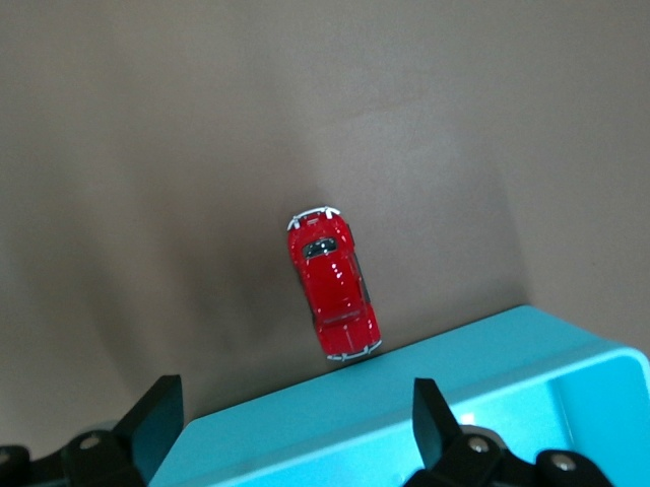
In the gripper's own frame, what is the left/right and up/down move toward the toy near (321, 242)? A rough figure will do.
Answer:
right by 1 centimetre, then up by 5 centimetres
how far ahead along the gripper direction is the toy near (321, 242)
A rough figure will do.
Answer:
about 11 centimetres
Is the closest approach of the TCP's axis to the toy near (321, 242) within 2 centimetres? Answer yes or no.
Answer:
no
